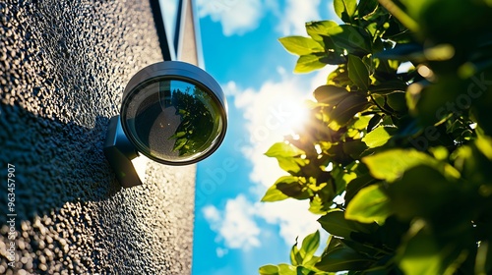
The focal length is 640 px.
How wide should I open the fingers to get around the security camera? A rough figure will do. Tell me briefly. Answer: About 12 cm, judging by the image.
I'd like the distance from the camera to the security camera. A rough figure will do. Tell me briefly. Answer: Roughly 72 cm.
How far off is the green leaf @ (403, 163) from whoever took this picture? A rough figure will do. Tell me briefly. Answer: Estimated at 40 cm.
